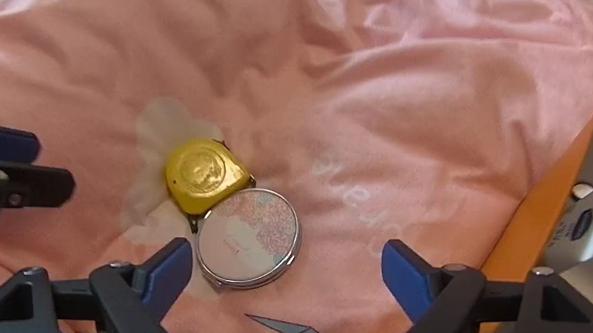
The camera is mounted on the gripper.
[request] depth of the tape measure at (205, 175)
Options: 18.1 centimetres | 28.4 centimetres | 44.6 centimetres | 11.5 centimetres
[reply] 28.4 centimetres
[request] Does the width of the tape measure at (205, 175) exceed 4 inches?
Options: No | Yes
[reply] No
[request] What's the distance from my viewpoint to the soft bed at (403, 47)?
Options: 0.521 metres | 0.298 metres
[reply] 0.298 metres
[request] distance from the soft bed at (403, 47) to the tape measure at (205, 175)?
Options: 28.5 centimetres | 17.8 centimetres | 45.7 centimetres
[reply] 17.8 centimetres
